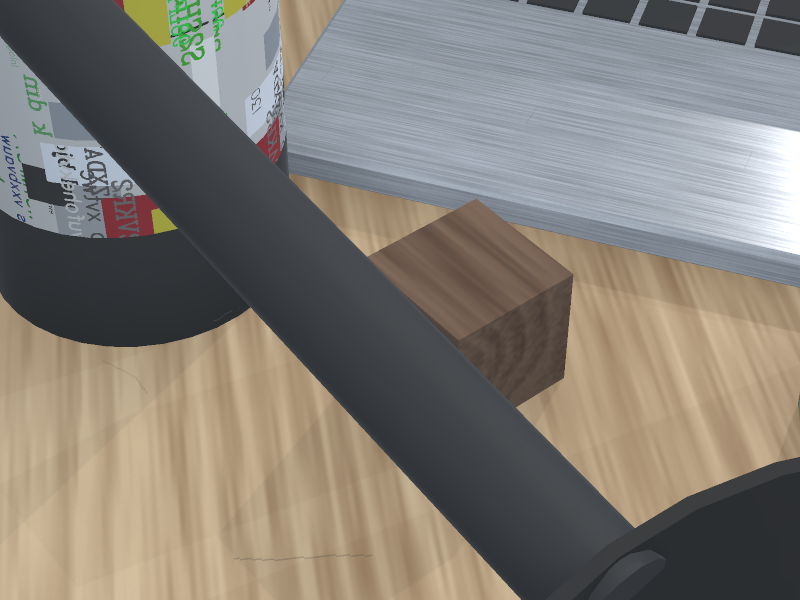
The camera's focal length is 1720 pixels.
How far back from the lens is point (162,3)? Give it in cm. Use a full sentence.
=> From the lens, point (162,3) is about 40.1 cm away.
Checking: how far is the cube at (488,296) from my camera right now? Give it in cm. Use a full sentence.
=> In this image, the depth of the cube at (488,296) is roughly 43.2 cm.
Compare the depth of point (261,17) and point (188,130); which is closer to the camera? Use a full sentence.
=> Checking point (261,17) against point (188,130), the one with less depth is point (188,130).
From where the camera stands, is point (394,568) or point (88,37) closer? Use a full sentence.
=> In this photo, of point (394,568) and point (88,37), the one closer to the camera is point (88,37).
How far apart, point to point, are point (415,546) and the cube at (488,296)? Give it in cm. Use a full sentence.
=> Going straight from point (415,546) to the cube at (488,296) covers 6.5 cm.
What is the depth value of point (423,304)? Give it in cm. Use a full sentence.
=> The estimated depth of point (423,304) from the camera is 43.0 cm.
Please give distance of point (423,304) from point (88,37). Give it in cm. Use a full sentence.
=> The direct distance between point (423,304) and point (88,37) works out to 12.6 cm.
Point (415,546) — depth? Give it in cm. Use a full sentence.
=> Point (415,546) appears at a camera distance of 42.3 cm.
